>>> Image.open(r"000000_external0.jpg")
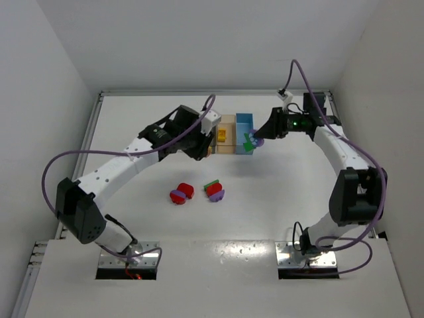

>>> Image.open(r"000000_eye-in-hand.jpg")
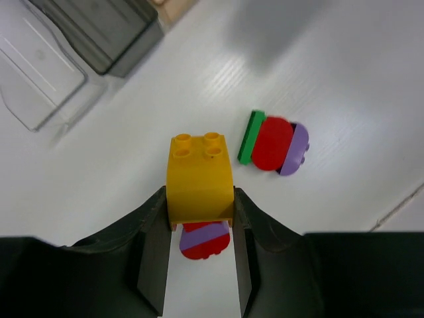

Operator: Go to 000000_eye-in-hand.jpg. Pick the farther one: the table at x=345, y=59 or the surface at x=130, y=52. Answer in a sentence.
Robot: Looking at the table at x=345, y=59 and the surface at x=130, y=52, the one further back is the table at x=345, y=59.
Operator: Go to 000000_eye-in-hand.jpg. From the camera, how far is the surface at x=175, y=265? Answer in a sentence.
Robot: The surface at x=175, y=265 appears at a camera distance of 350 mm.
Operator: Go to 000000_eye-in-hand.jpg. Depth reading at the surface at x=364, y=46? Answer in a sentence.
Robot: Seen from the camera, the surface at x=364, y=46 lies at a depth of 302 mm.
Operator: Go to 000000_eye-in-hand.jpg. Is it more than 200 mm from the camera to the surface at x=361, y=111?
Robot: yes
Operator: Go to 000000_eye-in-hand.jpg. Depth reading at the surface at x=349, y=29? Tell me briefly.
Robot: The surface at x=349, y=29 sits 298 mm from the camera.
